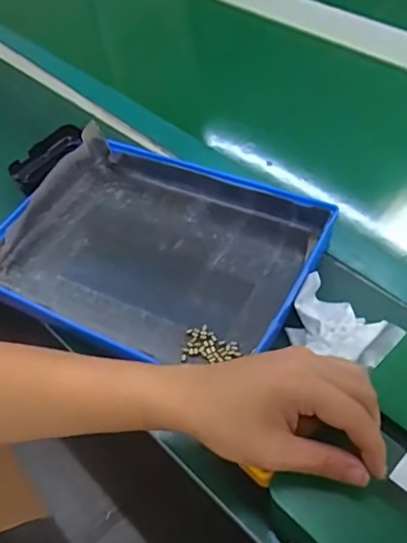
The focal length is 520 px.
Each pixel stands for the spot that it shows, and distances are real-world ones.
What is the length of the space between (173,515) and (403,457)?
2.964ft

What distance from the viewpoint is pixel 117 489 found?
1.126 meters

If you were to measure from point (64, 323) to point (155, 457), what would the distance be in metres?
0.757

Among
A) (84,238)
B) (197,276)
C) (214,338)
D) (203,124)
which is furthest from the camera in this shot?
(203,124)

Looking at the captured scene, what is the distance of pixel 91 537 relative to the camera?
3.603 ft

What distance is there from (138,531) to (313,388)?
966 mm

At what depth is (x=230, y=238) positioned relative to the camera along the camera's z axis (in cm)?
56.6

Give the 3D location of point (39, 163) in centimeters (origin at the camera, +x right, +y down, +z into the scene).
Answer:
(-21.0, -13.8, 67.5)

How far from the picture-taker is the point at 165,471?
3.720 feet

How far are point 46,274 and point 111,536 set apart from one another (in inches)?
30.96

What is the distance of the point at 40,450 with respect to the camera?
1115mm

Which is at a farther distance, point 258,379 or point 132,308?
point 132,308

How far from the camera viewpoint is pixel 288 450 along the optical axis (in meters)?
0.316

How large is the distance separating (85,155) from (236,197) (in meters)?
0.194

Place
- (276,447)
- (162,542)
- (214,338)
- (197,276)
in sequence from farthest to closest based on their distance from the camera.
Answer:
(162,542) > (197,276) > (214,338) > (276,447)

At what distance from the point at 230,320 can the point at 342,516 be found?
209 millimetres

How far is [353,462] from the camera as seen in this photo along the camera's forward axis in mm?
313

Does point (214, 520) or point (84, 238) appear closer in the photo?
point (84, 238)

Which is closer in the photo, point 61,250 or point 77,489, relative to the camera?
point 61,250

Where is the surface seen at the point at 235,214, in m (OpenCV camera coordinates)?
(0.036, -0.064, 0.592)

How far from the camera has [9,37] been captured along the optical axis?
3.245ft

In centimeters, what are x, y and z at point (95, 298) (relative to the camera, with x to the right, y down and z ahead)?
(-11.1, 2.7, 53.2)

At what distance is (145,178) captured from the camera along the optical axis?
2.072 feet
